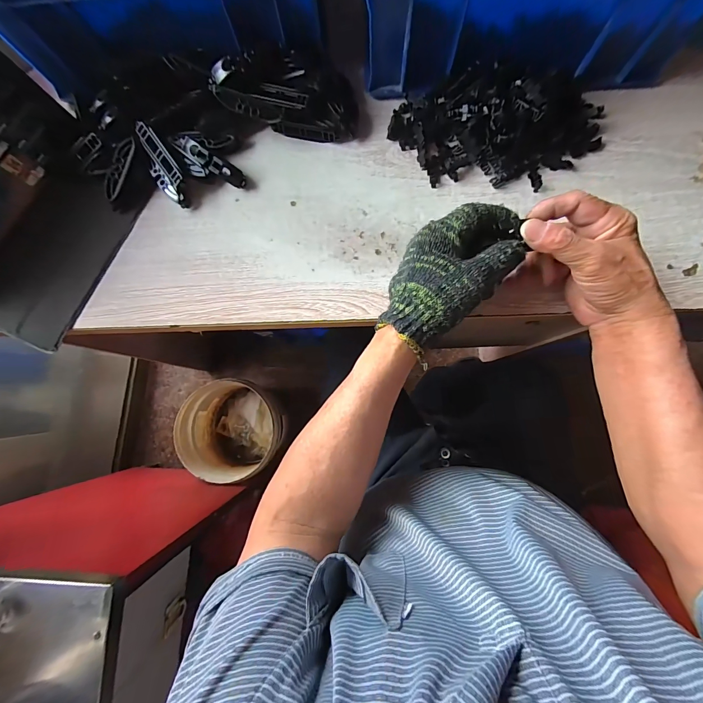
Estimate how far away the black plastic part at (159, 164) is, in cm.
36.4
